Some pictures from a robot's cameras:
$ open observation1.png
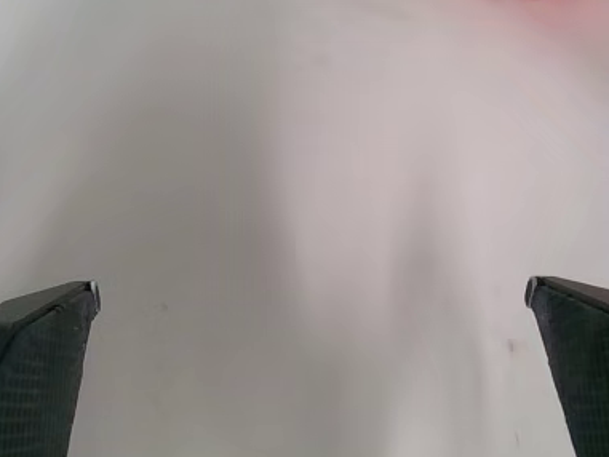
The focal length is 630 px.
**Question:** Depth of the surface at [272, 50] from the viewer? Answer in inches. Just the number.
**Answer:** 7.5

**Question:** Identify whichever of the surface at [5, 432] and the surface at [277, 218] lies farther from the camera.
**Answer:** surface at [277, 218]

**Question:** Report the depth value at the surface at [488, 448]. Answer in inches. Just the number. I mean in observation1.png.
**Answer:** 5.3

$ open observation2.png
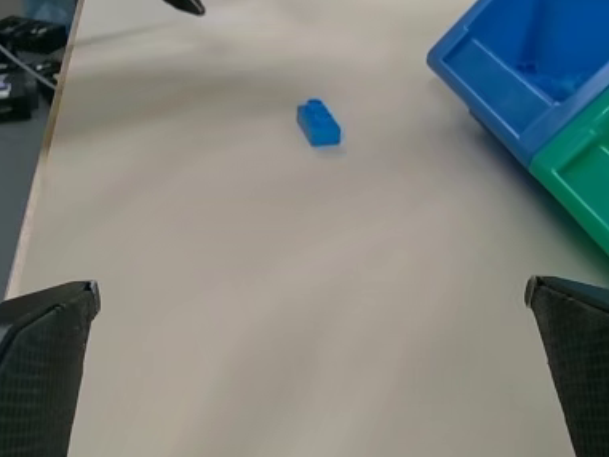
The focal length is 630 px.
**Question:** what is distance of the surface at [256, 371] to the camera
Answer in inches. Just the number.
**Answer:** 8.1

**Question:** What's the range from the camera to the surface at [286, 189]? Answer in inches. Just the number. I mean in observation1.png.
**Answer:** 6.5

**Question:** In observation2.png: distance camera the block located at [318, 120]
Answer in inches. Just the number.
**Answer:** 12.8

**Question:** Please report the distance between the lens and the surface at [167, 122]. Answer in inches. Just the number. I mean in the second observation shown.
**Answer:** 13.6

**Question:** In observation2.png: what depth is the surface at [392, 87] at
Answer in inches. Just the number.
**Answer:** 15.4

